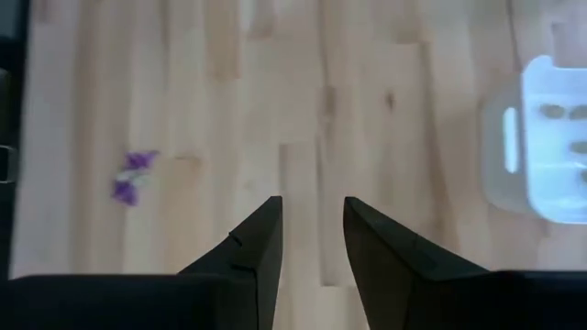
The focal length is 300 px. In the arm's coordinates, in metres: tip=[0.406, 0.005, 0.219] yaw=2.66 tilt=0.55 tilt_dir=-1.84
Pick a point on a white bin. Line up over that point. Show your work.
White bin: at (550, 146)
Going straight down, the gripper lands at: (327, 215)
Gap right in the picture ≈ 0.231 m
Gap up in the picture ≈ 0.070 m
Picture right, in the arm's axes = (cos(yaw), sin(yaw)) = (cos(2.66), sin(2.66)) = (-0.886, 0.463)
Picture up, in the arm's axes = (-sin(yaw), cos(yaw)) = (-0.463, -0.886)
Move = gap right × picture right + gap up × picture up = 0.231 × (-0.886, 0.463) + 0.070 × (-0.463, -0.886) = (-0.237, 0.045) m
Goal = tip + move = (0.406, 0.005) + (-0.237, 0.045) = (0.169, 0.050) m
Length of the move = √((-0.237)² + 0.045²) = 0.241 m
Lined up to begin with (within 0.02 m)? 0.241 ≥ 0.02, so no
